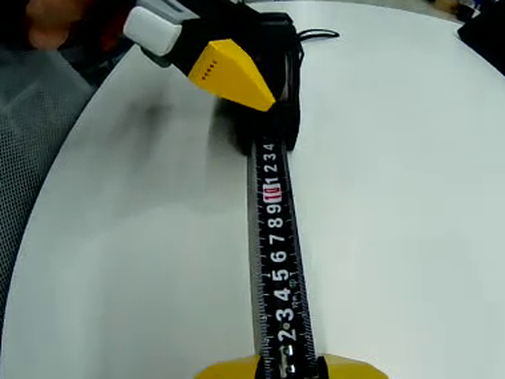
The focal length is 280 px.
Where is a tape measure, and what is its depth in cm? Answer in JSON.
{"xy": [286, 337], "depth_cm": 11.8}
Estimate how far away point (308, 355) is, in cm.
11.4
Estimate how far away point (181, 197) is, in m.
0.175
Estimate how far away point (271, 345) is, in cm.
11.6
